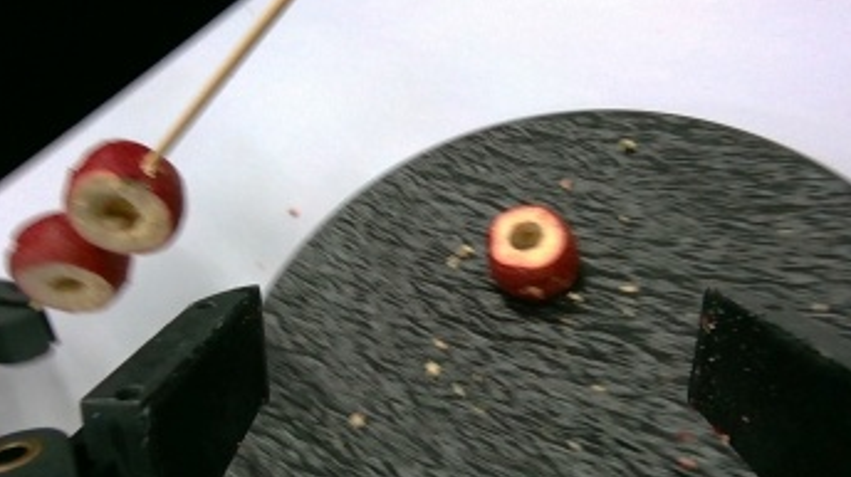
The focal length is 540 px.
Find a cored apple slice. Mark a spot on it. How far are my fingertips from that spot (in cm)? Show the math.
Where the fingertips would meet: at (471, 315), depth ≈ 11.2 cm
Cored apple slice: at (533, 258), depth ≈ 16.6 cm
Forward = object depth - fingertip depth = 16.6 - 11.2 = 5.4 cm
Right of the fingertips ≈ 2.3 cm
Down from the fingertips ≈ -1.4 cm
Total distance = √(forward² + right² + down²) = √(5.4² + 2.3² + (-1.4)²) = 6.0 cm
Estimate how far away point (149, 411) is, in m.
0.063
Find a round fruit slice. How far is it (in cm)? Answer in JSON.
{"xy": [70, 275], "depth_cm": 15.1}
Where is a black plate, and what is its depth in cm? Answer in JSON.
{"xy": [508, 468], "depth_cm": 15.2}
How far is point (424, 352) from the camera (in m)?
0.182
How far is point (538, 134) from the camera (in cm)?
20.5
